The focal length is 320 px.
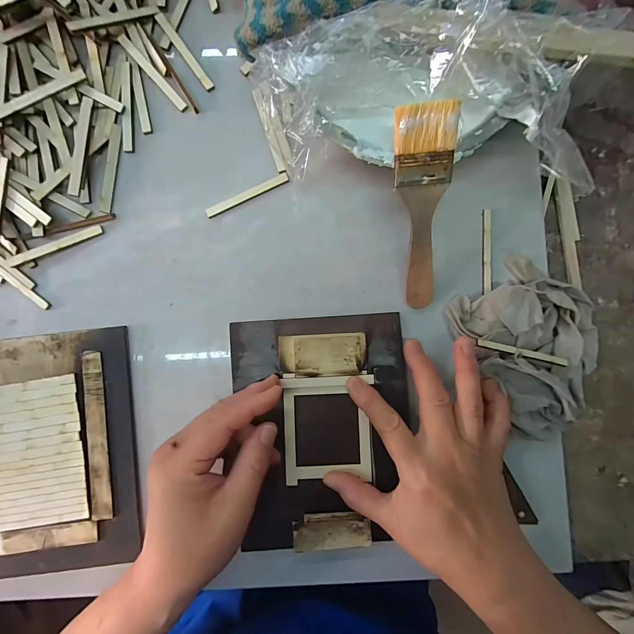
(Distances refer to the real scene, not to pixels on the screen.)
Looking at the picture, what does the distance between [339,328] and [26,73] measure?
345mm

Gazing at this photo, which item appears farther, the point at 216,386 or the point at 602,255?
the point at 602,255

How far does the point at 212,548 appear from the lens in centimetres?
19.3

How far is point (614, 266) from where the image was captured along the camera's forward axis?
1.015 ft

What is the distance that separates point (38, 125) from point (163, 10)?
0.505 ft

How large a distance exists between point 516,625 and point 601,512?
0.154 m

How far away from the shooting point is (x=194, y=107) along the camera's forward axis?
0.292 metres

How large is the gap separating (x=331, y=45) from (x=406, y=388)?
0.820 feet

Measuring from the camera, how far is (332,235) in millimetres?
290

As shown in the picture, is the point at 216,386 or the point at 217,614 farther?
the point at 217,614

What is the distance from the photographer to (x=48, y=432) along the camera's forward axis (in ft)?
0.882

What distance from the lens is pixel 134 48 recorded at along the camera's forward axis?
0.288 meters

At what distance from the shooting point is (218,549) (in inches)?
7.70

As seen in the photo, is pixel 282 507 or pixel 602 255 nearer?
pixel 282 507

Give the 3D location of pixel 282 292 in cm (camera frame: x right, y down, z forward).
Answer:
(-3.1, -2.2, 28.4)

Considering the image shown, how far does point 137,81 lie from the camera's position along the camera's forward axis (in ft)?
0.959

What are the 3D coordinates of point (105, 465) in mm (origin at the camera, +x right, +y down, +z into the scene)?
(-177, 125, 269)

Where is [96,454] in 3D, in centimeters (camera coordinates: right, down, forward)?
(-18.5, 11.5, 26.9)

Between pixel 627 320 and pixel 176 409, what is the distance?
42.2cm

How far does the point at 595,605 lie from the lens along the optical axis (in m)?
0.639

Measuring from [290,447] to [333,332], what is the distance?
0.103m
